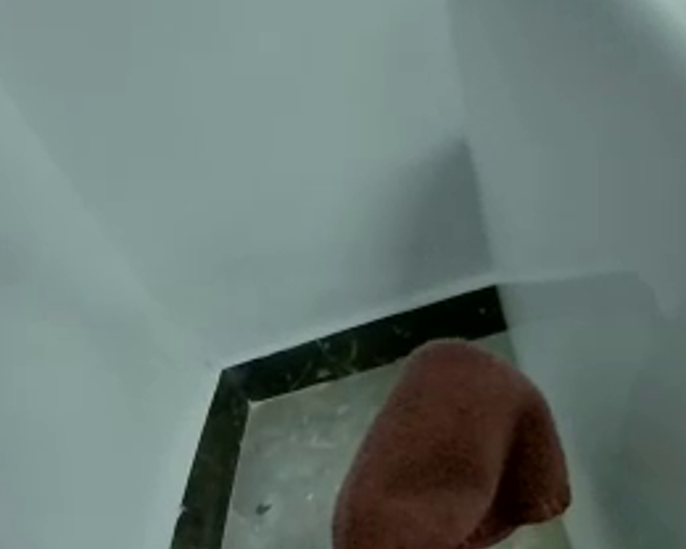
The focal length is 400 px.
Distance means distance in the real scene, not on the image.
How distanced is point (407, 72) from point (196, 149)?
0.268 metres

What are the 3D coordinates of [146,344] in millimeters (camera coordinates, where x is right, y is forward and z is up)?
(-291, 558, -94)

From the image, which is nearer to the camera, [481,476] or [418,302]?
[481,476]

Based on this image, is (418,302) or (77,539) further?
(418,302)

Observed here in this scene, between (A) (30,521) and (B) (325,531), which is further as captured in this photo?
(B) (325,531)

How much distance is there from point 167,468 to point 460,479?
52.3 centimetres

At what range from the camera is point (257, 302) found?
0.603m

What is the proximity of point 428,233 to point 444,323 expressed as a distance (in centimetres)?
14.9

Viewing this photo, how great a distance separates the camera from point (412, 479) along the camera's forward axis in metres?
0.088

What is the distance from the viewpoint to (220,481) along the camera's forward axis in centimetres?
53.3

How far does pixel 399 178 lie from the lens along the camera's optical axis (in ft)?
1.650

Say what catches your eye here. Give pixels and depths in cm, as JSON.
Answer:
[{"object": "rust-red folded cloth", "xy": [455, 444], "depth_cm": 9.2}]

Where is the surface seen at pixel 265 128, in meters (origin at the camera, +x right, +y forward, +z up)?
(-0.094, 0.485, 0.178)

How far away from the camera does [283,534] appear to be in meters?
0.451

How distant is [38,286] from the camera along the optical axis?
1.379ft

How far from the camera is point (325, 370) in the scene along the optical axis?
65.5 centimetres

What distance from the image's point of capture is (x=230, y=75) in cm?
45.7
